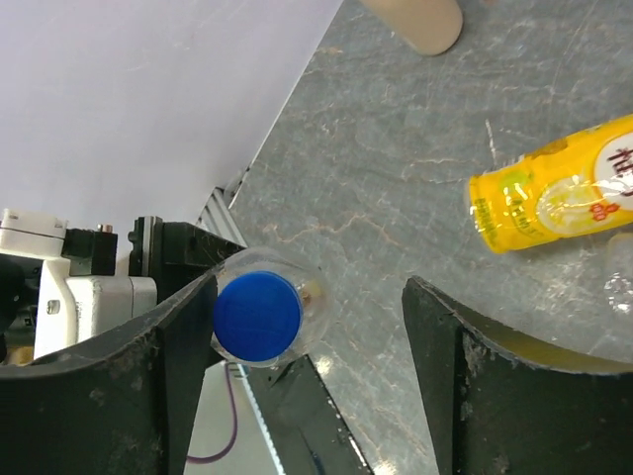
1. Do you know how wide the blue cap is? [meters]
Just about 0.029 metres.
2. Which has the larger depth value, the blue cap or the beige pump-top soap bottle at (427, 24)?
That would be the beige pump-top soap bottle.
